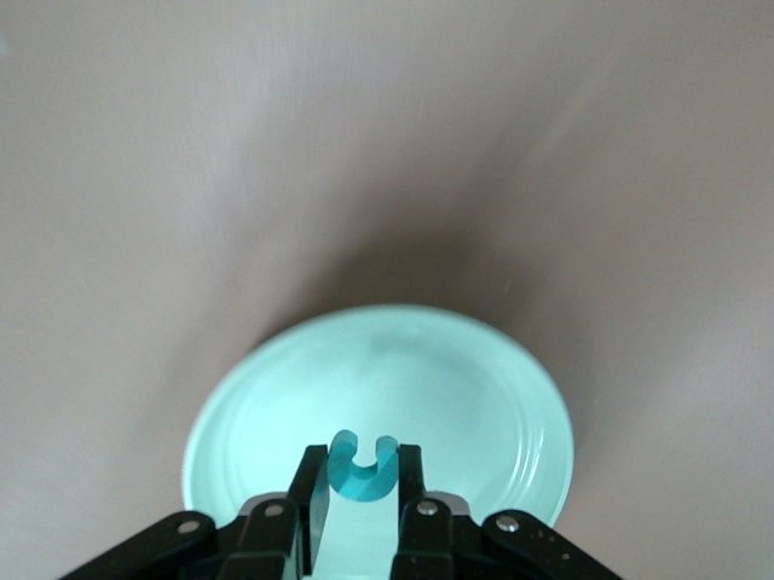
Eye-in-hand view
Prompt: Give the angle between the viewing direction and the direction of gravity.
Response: 18 deg.

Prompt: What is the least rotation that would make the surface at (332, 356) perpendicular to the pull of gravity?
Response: 18 deg.

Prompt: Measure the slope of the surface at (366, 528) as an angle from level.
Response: 3 deg.

